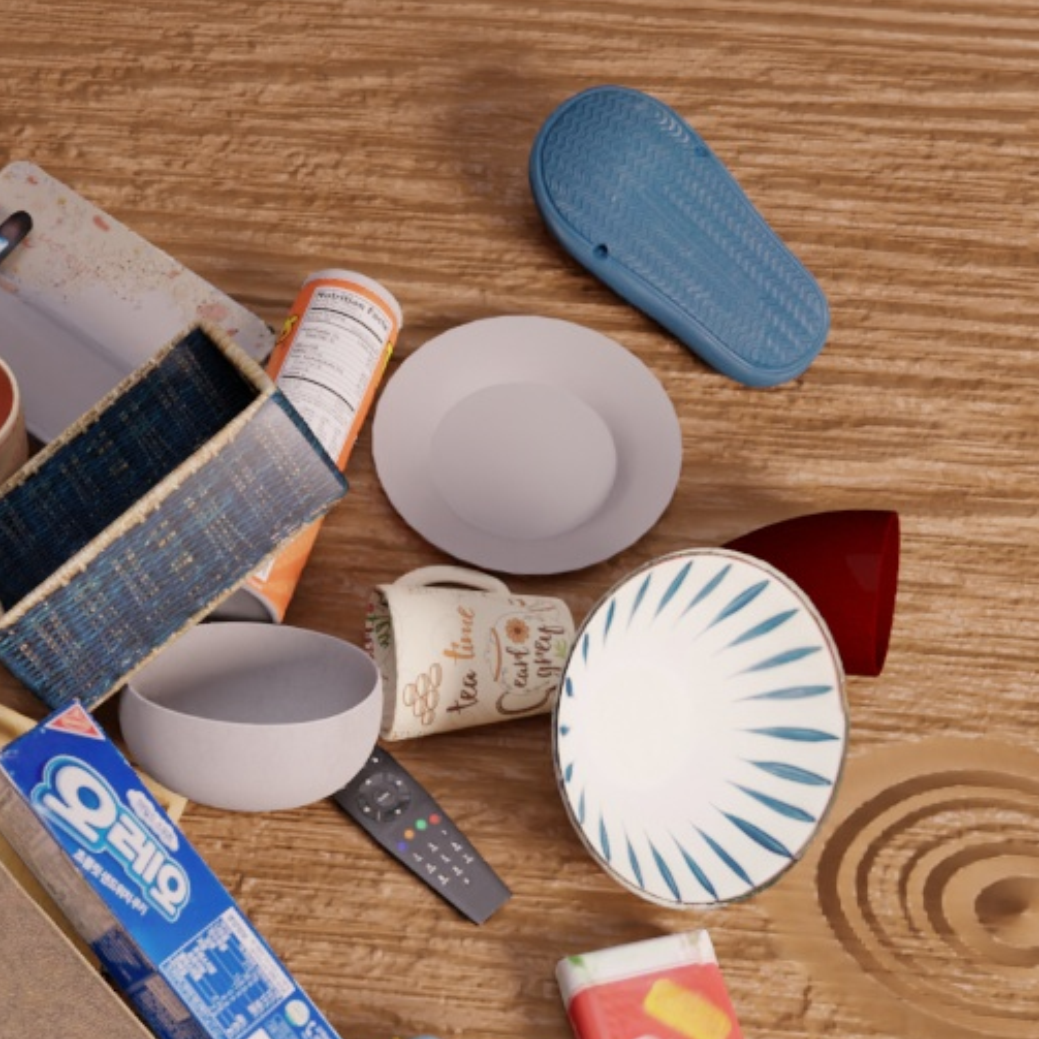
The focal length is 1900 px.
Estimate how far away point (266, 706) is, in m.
0.930
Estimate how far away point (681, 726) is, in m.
0.919
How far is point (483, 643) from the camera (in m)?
0.966
